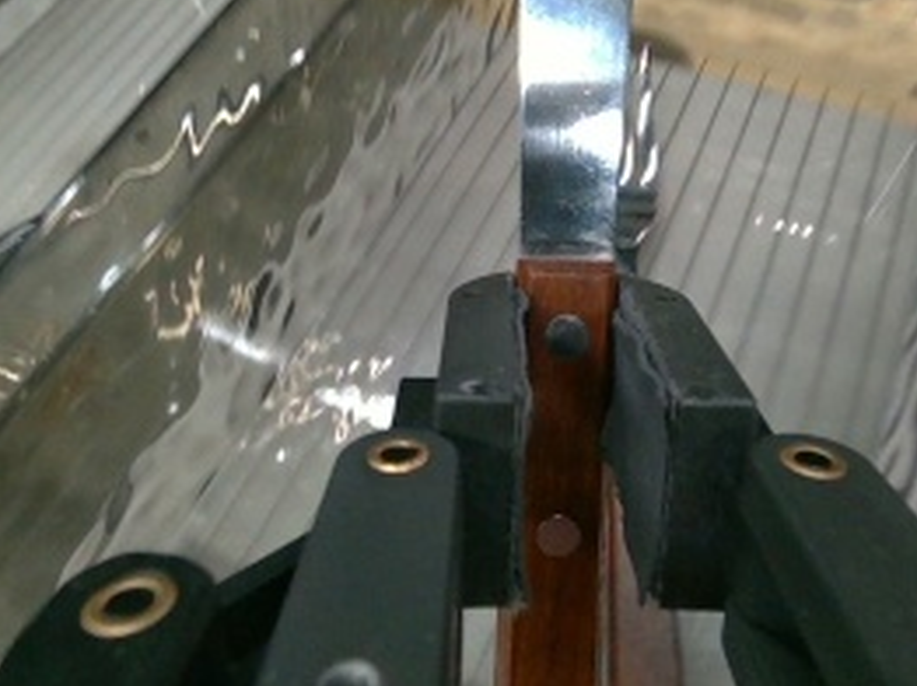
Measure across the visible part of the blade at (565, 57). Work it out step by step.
Physical span ≈ 1.2 cm
Opposite edges: (519, 57), (627, 59)
Span in pixels = √((627 - 519)² + (59 - 57)²) = 108 px
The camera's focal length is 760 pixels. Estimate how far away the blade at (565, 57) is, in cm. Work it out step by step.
Depth = focal length · physical span / span in pixels = 760 · 1.2 / 108 = 8.4 cm
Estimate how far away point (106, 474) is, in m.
0.154
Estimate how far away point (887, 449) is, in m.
0.185
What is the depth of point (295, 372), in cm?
20.8
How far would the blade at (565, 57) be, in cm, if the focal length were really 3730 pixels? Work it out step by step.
Depth = focal length · physical span / span in pixels = 3730 · 1.2 / 108 = 41.4 cm
